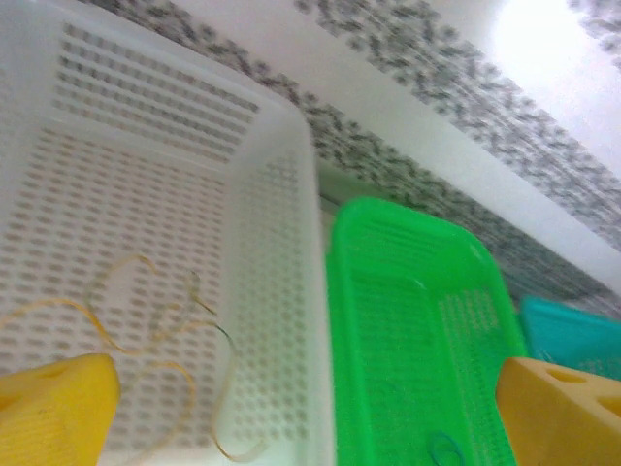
gripper approach distance the green basket seen at [425, 327] (m): 0.33
the white basket seen at [141, 148] left-right relation to gripper: left
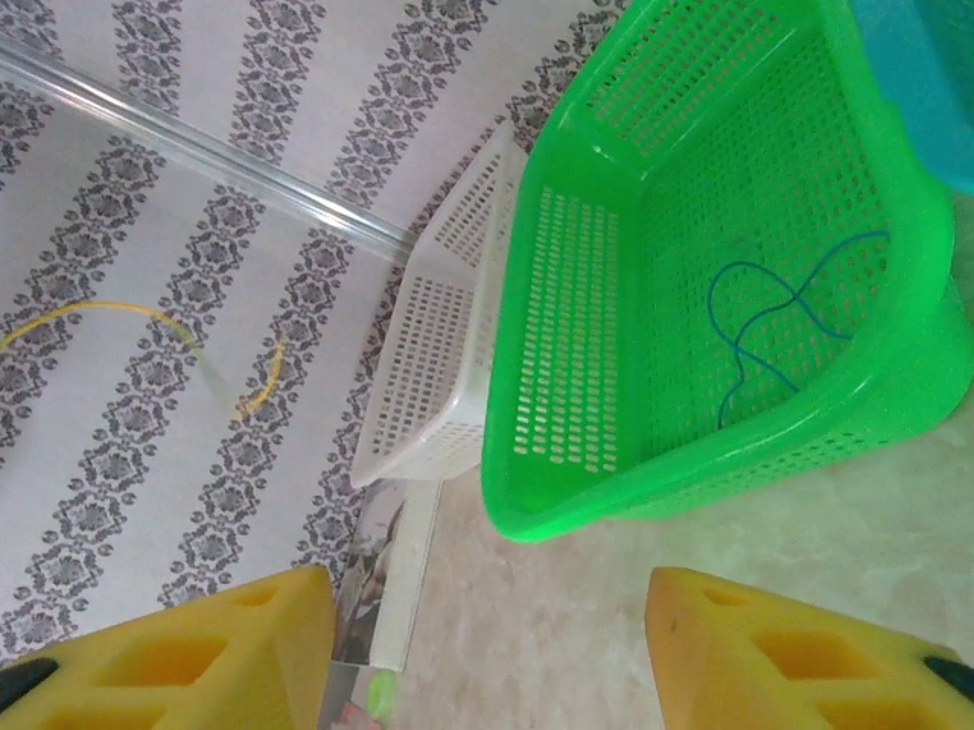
gripper approach distance the green basket seen at [725, 152] (m): 0.38
the green basket seen at [725, 152] left-right relation to gripper: right
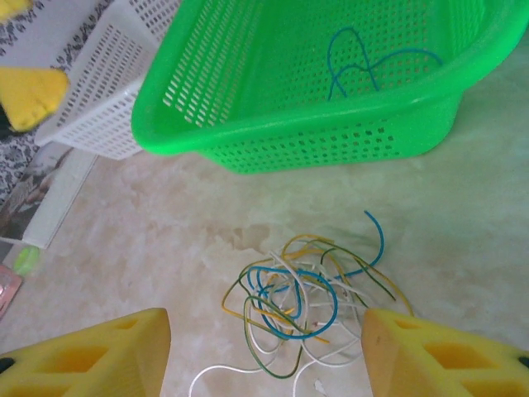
gripper approach distance the white basket seen at [91, 121] (m): 0.33
the green basket seen at [235, 90] left-right relation to gripper: left
